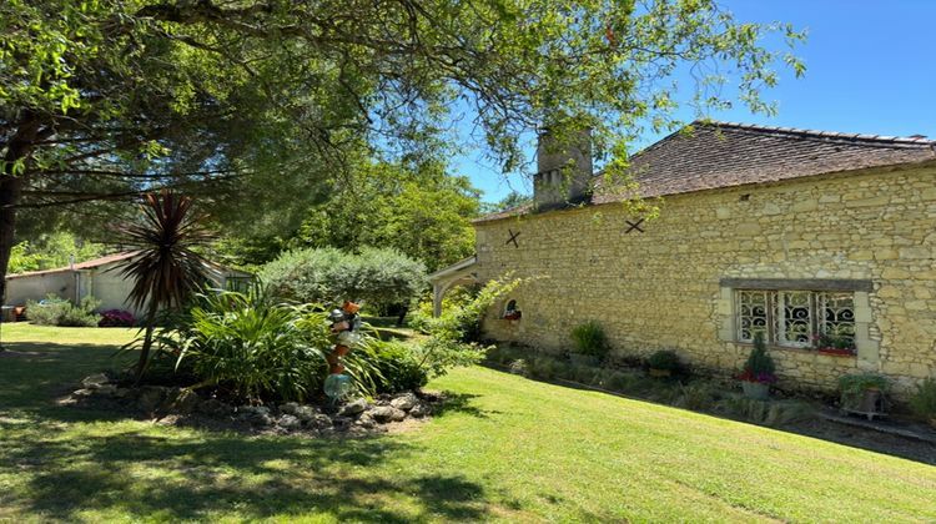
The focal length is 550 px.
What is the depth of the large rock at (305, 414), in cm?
597.7
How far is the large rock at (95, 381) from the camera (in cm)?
699.6
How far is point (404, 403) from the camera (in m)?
6.742
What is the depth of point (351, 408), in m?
6.191
